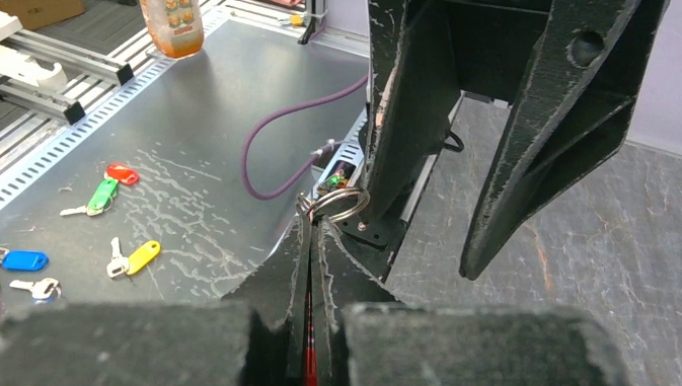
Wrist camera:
The spot at pixel (514, 125) lies at roughly 131 millimeters from the camera.
From the viewpoint of this photo, the spot at pixel (647, 176) is 613 millimeters away.
In the depth comparison of the spot at pixel (516, 274) and the spot at pixel (40, 132), the closer one is the spot at pixel (516, 274).
Compared with the spot at pixel (137, 153), the spot at pixel (284, 52) is farther from the lens by 169 millimeters.
The spot at pixel (280, 198) sits 557 millimeters from the camera.
A straight line from the spot at pixel (516, 274) to the spot at pixel (137, 153) would be 510 millimeters long.
